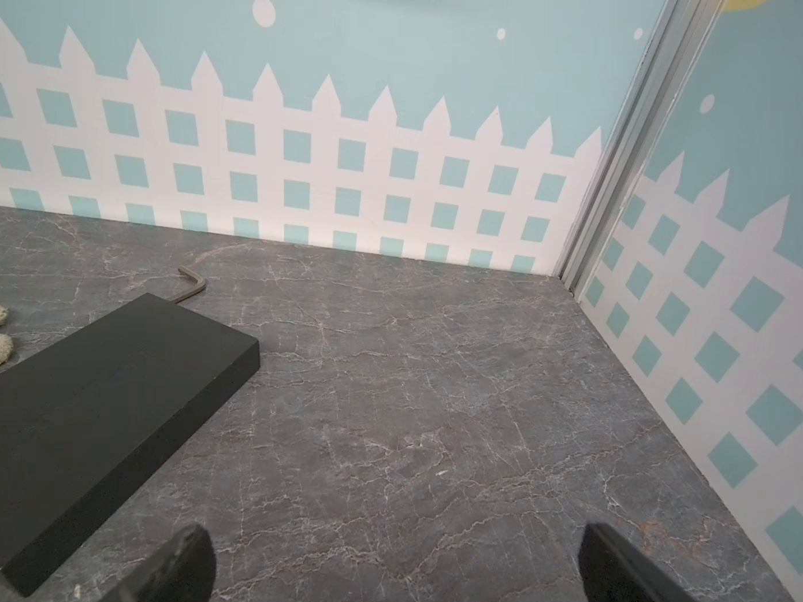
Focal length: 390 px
the flat black block at (55, 439) from gripper fingertips (centimeters): 19.2
TCP lateral offset to the thin hex key at (201, 286) (centimeters): 17.0 to the left
remaining stroke from the gripper tips to the thin hex key at (201, 286) (centimeters): 26.7
